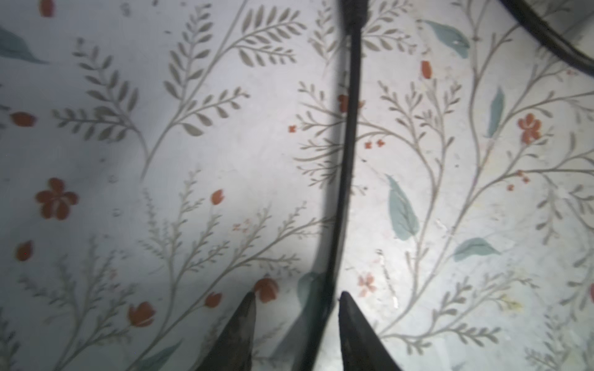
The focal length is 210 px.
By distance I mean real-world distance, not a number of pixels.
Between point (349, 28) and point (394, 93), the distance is 4.1 cm.
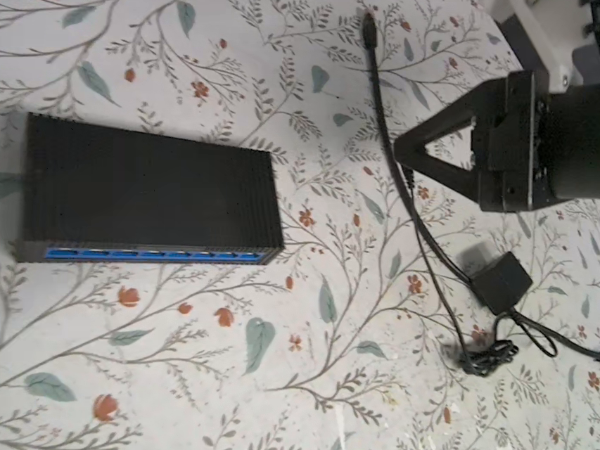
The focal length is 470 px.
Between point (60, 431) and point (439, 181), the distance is 23.8 cm.
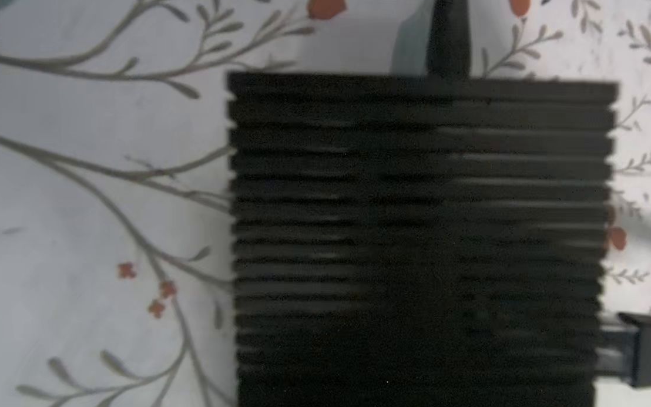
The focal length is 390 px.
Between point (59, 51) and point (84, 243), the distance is 4.1 cm.
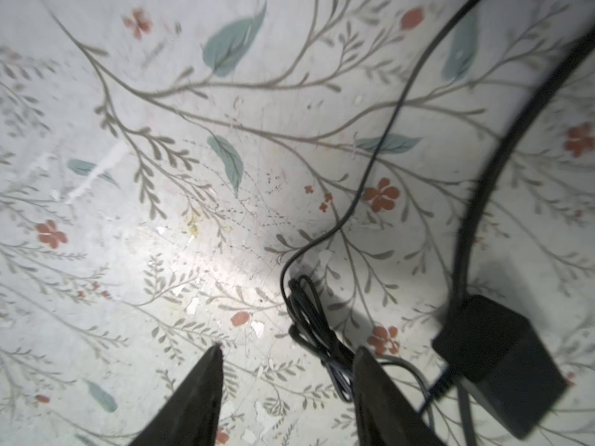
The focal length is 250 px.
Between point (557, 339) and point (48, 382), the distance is 29.0 cm.
